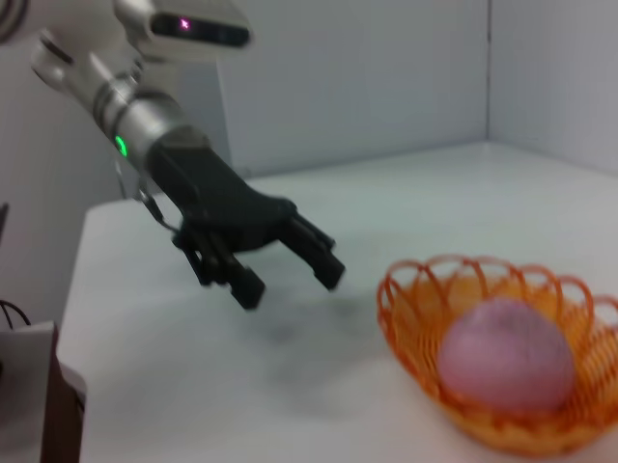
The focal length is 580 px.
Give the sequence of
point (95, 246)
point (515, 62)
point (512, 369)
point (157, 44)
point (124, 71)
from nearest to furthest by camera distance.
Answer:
point (512, 369), point (157, 44), point (124, 71), point (95, 246), point (515, 62)

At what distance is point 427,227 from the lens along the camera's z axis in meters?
0.589

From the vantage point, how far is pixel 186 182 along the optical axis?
1.292ft

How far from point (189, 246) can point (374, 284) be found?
0.560ft

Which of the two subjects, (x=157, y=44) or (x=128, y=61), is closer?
(x=157, y=44)

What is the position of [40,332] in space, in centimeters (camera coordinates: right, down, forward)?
(-44.4, 16.0, 95.3)

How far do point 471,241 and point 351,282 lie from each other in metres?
0.132

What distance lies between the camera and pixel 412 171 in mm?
797

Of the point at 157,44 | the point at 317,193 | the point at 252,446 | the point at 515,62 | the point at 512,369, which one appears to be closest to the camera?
the point at 512,369

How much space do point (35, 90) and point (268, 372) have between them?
868 millimetres

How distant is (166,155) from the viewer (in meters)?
0.412

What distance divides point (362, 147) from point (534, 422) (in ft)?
2.187

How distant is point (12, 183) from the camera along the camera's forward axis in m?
1.065

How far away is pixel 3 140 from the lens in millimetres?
1039

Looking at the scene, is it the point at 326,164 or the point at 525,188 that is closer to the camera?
the point at 525,188

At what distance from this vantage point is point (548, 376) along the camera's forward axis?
0.881ft

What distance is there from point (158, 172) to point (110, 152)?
0.730 metres

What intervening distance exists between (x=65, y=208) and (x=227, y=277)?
0.867m

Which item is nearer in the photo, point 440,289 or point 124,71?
point 440,289

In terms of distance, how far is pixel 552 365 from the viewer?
0.271 meters

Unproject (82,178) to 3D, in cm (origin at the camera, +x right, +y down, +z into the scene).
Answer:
(-43.0, -10.1, 109.0)

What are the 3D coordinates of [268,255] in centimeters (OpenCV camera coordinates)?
(-4.5, 2.1, 56.1)

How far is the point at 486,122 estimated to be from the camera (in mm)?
914
